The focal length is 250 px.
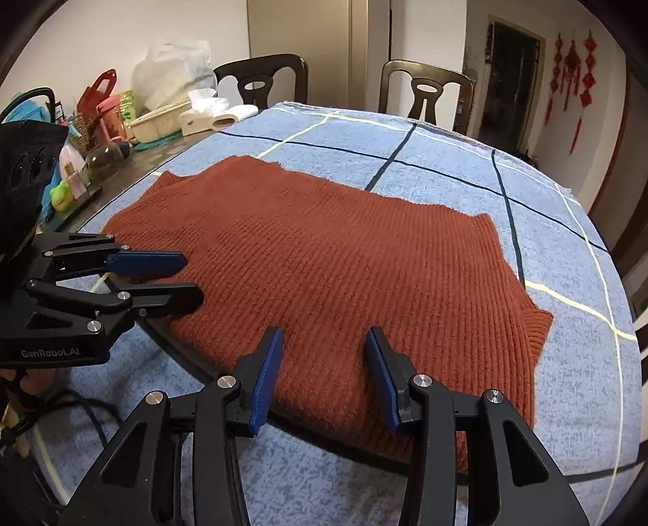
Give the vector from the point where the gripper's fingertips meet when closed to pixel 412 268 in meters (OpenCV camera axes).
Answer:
(0.056, -0.039, 0.021)

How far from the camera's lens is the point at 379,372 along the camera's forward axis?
0.091 meters

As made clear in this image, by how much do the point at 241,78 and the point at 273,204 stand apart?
0.831 m

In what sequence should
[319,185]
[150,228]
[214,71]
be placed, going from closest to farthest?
[150,228]
[319,185]
[214,71]

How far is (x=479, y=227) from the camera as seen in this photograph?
0.587 ft

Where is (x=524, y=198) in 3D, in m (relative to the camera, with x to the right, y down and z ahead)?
(0.287, -0.103, 0.254)

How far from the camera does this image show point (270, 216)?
0.620 feet

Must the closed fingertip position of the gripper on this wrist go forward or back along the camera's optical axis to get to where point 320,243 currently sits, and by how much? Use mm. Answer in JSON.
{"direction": "forward", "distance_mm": 35}

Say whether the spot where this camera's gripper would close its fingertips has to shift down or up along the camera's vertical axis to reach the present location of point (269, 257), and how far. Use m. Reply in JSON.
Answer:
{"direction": "up", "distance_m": 0.045}

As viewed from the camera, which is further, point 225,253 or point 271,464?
point 225,253

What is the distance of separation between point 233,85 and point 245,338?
0.976m

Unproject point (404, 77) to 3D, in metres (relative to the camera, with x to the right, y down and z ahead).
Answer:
(0.369, -0.869, 0.819)

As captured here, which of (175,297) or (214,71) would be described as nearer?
(175,297)

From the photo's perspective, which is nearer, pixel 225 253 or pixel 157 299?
pixel 157 299

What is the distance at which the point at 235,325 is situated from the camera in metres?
0.125

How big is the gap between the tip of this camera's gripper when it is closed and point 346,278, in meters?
0.038

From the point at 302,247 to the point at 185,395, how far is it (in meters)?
0.114

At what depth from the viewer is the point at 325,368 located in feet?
0.363

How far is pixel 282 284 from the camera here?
14.1 centimetres

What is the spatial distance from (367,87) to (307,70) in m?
0.357

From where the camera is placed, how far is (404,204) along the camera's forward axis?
207mm

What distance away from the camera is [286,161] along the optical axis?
29.4 centimetres

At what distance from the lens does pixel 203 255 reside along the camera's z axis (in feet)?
0.517

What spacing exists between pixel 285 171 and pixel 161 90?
74.8cm

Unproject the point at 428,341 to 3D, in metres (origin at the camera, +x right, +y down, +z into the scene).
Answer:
(0.055, 0.036, 0.117)

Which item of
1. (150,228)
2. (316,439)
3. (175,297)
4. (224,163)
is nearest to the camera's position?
(316,439)
